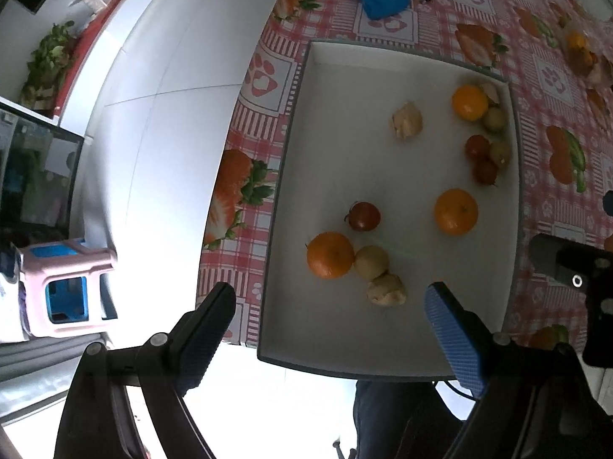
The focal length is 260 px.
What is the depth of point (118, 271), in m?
0.790
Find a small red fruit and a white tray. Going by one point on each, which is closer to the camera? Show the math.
Small red fruit: pixel (362, 217), depth ≈ 19.8 cm
White tray: pixel (343, 156), depth ≈ 22.1 cm
Depths: 19.8 < 22.1
Closer to the camera: small red fruit
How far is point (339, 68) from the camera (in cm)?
23.0
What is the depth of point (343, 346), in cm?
20.6
